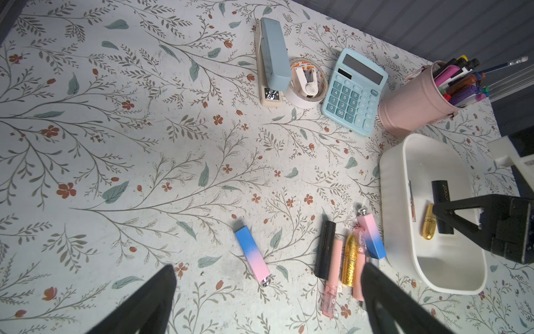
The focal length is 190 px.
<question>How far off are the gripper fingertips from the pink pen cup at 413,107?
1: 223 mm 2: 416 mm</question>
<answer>2</answer>
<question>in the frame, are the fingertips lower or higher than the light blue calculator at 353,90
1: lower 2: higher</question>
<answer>1</answer>
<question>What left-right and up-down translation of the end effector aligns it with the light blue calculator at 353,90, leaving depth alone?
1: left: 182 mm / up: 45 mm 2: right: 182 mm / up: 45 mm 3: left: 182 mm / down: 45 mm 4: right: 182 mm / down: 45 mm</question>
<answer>2</answer>
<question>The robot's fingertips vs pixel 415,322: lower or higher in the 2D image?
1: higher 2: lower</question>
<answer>1</answer>
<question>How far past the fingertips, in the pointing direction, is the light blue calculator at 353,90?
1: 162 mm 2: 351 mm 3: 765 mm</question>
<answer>2</answer>
